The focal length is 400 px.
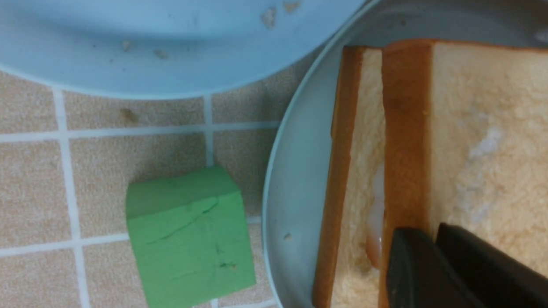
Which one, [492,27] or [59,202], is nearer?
[59,202]

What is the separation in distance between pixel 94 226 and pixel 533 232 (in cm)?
15.9

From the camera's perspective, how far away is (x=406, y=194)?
126 millimetres

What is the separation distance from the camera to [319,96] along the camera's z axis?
0.522ft

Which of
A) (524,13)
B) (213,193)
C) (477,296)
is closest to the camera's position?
(477,296)

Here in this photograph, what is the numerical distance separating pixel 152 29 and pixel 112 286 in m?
0.096

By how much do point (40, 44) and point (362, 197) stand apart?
12.2 cm

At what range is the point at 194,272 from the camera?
0.125m

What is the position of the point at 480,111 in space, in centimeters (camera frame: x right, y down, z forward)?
(6.7, -1.4, 13.0)

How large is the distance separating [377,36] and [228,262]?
0.347ft

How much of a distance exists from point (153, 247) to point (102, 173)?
0.040 m

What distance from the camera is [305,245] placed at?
172mm

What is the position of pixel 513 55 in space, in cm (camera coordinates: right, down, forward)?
(7.8, -3.2, 13.1)

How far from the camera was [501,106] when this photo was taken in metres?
0.133

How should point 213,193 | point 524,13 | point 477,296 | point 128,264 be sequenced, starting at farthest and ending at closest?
point 524,13
point 128,264
point 213,193
point 477,296

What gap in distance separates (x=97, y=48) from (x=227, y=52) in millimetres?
41

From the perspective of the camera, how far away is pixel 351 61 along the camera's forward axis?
0.149 meters

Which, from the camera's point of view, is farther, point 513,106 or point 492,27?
point 492,27

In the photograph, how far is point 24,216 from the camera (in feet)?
0.444

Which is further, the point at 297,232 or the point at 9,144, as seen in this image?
the point at 297,232

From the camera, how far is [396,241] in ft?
0.357

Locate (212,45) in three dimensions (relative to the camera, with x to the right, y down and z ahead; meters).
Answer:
(-0.022, -0.038, 0.141)

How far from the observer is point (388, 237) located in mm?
128
